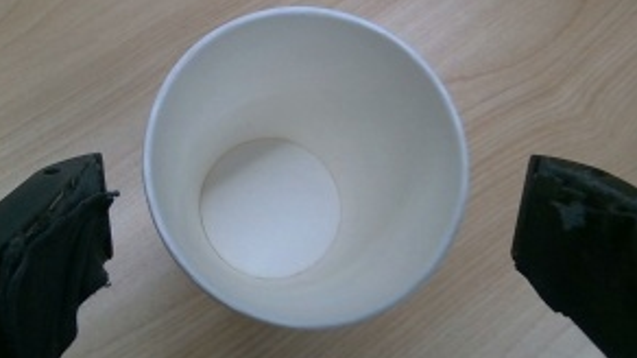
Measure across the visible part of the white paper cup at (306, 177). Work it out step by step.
Physical span ~ 7.2 cm
Edges: (306, 9), (306, 326)
Span in pixels = 326 - 9 = 317 px
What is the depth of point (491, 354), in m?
0.177
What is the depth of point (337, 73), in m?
0.129
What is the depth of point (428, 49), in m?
0.205
